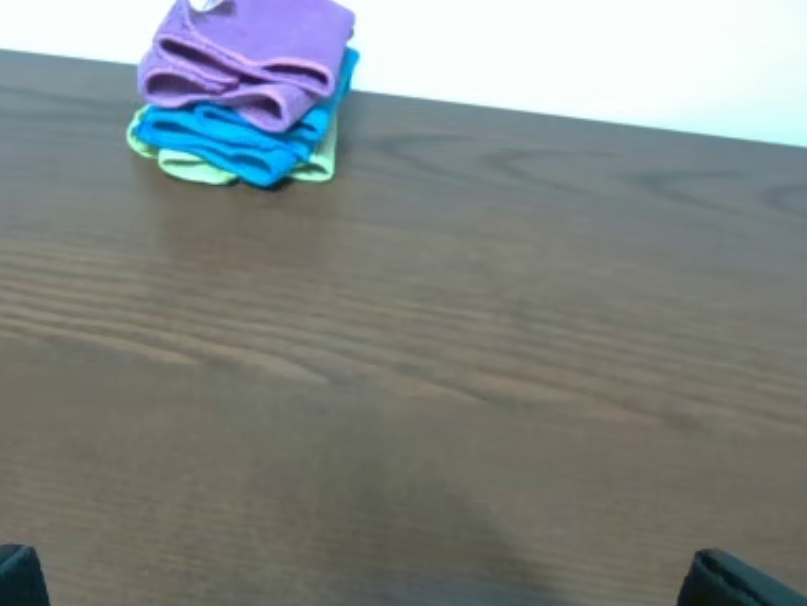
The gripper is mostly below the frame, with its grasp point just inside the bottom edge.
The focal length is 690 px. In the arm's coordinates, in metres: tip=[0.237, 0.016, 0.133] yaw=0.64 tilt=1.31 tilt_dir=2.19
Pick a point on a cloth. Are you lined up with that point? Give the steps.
Cloth: at (250, 43)
Spot straight below the gripper: below the image
Error right in the image ≈ -0.061 m
Error up in the image ≈ 0.375 m
Image right, in the arm's axes = (cos(yaw), sin(yaw)) = (cos(0.64), sin(0.64)) = (0.802, 0.597)
Image up, in the arm's axes = (-sin(yaw), cos(yaw)) = (-0.597, 0.802)
Move = error right × image right + error up × image up = -0.061 × (0.802, 0.597) + 0.375 × (-0.597, 0.802) = (-0.273, 0.264) m
Target = tip + move = (0.237, 0.016) + (-0.273, 0.264) = (-0.036, 0.280) m
Length of the move = √((-0.273)² + 0.264²) = 0.380 m
Lined up (within 0.02 m)? 0.380 ≥ 0.02, so no
